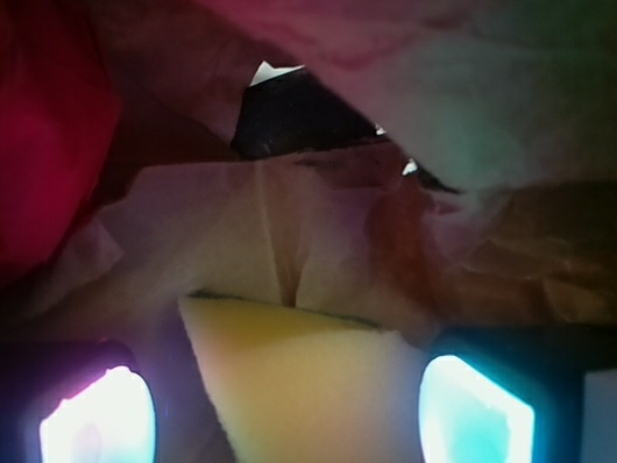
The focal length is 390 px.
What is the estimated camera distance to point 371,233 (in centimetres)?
8.6

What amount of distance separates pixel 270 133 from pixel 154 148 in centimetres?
2.5

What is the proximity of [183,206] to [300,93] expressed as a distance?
0.035 meters

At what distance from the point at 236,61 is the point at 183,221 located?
0.114ft

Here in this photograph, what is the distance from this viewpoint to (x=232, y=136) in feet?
0.274

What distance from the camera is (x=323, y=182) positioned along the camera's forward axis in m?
0.084

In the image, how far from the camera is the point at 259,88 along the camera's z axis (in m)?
0.081

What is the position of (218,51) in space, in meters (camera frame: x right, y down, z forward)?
(-0.018, -0.036, 0.073)

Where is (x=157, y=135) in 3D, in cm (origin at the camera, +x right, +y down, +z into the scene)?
(-3.1, -2.0, 7.6)

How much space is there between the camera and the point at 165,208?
0.251ft

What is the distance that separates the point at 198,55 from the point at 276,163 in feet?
0.090

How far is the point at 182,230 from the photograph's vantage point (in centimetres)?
7.8

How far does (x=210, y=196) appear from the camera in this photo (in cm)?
8.1

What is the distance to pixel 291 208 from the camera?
85 mm

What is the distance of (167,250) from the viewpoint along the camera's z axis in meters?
0.077

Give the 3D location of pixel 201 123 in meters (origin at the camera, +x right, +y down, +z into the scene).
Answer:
(-0.023, -0.023, 0.080)
